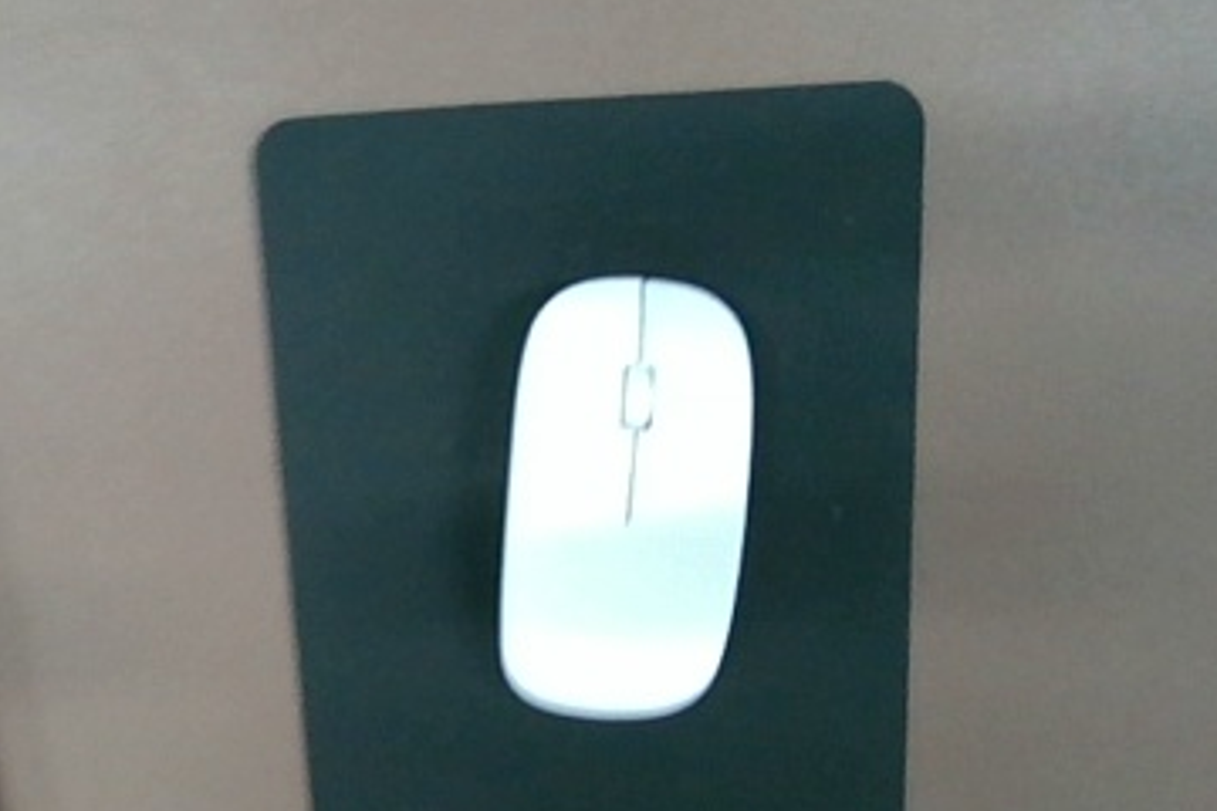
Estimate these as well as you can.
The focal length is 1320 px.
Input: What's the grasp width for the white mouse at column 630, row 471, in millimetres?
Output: 59
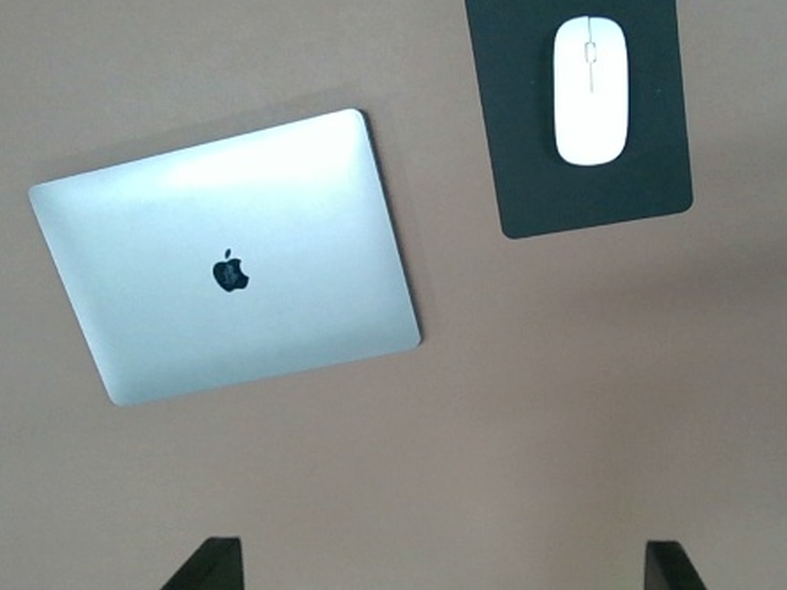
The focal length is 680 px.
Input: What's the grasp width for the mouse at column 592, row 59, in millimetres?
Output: 57
